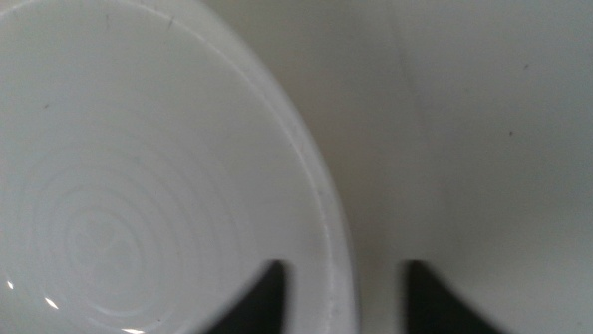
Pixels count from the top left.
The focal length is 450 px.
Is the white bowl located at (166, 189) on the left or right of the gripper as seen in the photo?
Should be left.
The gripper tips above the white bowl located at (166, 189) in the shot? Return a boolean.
False.
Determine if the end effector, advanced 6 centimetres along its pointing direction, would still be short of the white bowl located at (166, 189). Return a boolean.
false
